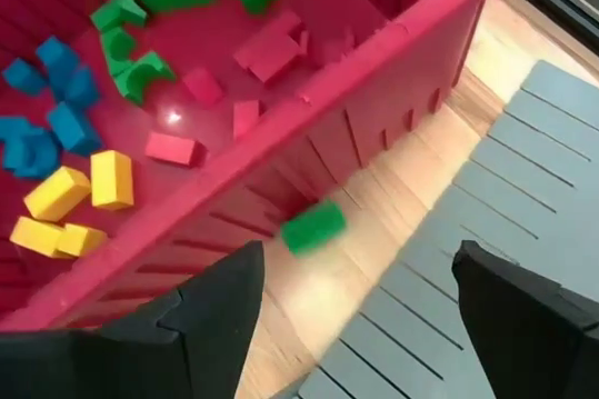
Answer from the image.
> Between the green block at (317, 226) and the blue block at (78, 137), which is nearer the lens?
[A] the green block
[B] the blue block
A
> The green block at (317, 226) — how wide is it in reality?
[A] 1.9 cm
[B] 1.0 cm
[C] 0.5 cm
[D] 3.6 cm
D
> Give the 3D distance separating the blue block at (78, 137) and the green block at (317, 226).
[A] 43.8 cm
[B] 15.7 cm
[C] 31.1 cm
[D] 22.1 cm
C
